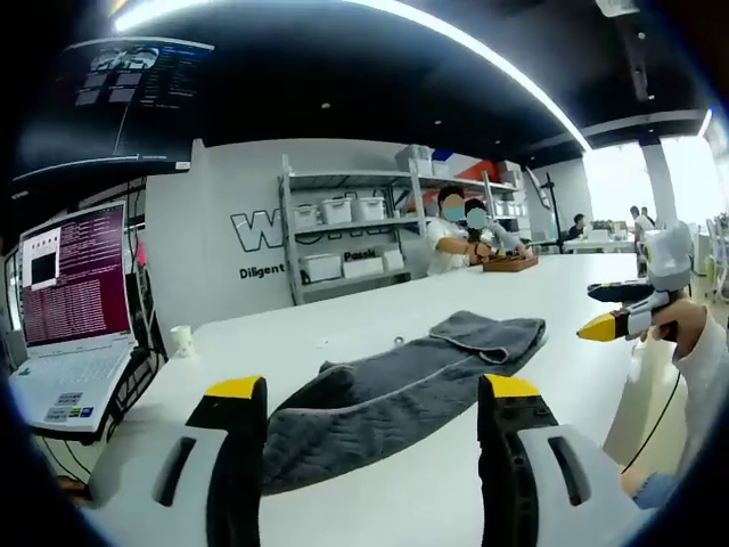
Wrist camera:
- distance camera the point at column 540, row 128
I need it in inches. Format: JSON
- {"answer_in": 118.0}
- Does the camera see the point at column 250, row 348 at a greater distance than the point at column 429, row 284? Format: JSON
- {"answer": false}
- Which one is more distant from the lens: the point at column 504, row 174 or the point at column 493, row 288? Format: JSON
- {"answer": "point at column 504, row 174"}
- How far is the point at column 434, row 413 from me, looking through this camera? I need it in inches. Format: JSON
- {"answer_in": 10.2}
